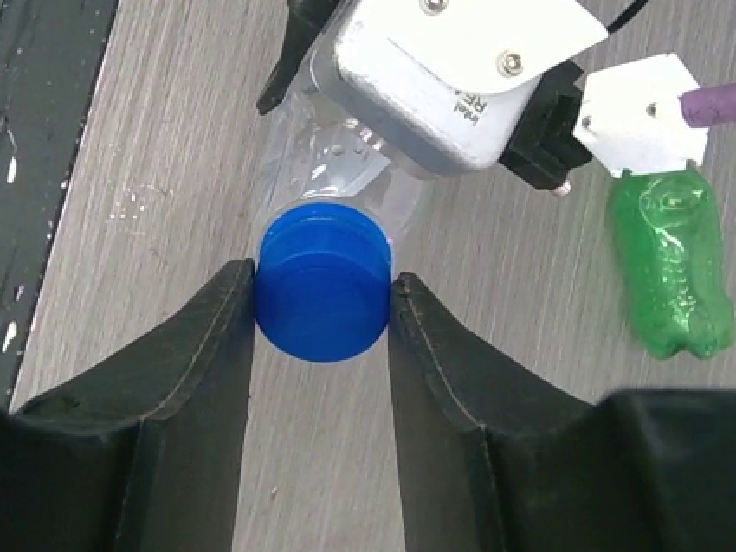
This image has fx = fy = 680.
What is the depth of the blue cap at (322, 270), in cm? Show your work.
True size ≈ 3.5 cm
Endpoints: (322, 203), (322, 360)
Size in pixels = 360 - 203 = 157 px
Distance = focal length * true size / size in pixels = 680 * 3.5 / 157 = 15.2 cm
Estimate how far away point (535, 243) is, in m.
0.457
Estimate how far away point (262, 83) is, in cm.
42.0
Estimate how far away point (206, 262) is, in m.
0.412
